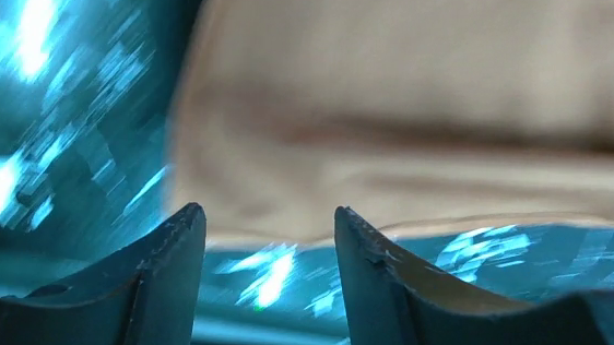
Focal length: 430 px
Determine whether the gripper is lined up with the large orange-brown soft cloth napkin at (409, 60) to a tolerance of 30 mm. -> no
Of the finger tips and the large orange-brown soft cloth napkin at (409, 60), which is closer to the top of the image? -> the large orange-brown soft cloth napkin at (409, 60)
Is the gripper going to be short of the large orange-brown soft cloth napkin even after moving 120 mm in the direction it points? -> no
